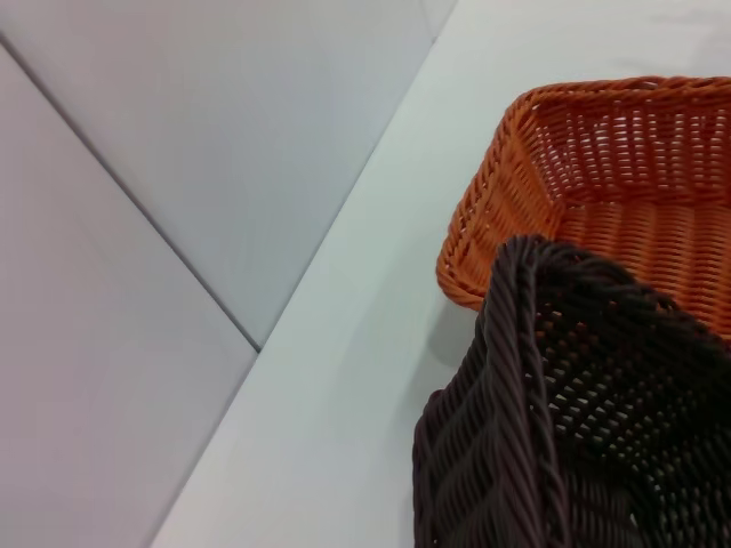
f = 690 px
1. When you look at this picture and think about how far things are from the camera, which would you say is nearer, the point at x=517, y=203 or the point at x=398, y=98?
point at x=517, y=203
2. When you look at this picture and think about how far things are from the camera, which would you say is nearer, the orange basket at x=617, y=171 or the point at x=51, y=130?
point at x=51, y=130
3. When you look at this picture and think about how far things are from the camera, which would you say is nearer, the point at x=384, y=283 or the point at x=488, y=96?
point at x=384, y=283
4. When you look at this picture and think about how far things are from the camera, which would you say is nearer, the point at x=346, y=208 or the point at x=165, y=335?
point at x=165, y=335
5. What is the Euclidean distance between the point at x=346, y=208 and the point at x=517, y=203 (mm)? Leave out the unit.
186
